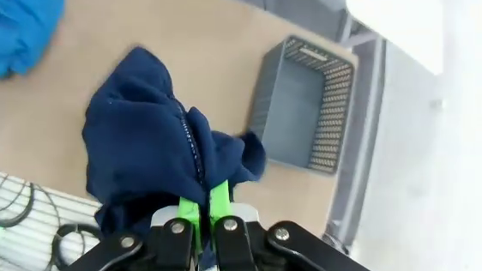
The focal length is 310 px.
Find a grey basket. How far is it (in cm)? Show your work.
Location: (303, 93)
Edge pixels: (289, 164), (313, 46)
Apparent size = √((313 − 289)² + (164 − 46)²) = 120 px
Actual size ≈ 31.7 cm
Distance = focal length × actual size / apparent size = 310 × 31.7 / 120 = 81.9 cm
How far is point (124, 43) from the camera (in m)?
0.710
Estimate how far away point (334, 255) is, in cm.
8.7
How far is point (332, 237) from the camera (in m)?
1.906
